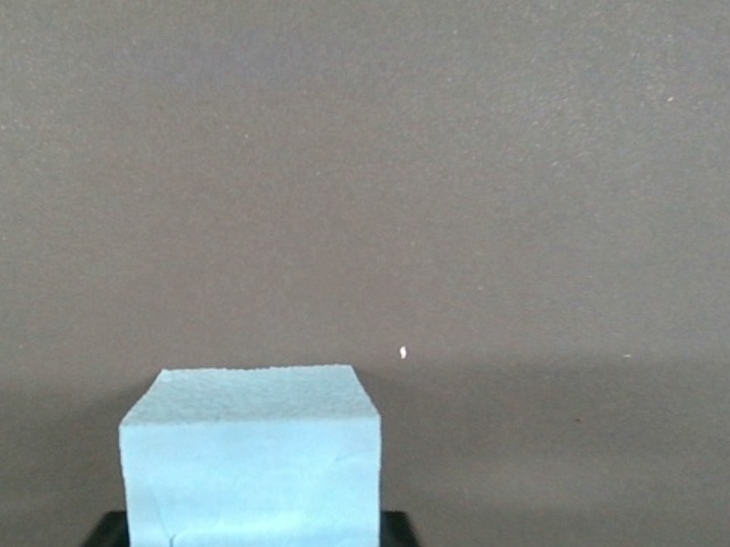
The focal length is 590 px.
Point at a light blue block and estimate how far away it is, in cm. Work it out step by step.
Position in the image: (251, 467)
Opposite edges: (130, 524), (377, 515)
Size in the image = √((377 - 130)² + (524 - 515)²) = 247 px
Physical size ≈ 5.6 cm
Distance = focal length × physical size / size in the image = 590 × 5.6 / 247 = 13.4 cm
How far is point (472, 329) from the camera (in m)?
0.19
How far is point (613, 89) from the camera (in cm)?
18.0
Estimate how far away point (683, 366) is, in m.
0.20
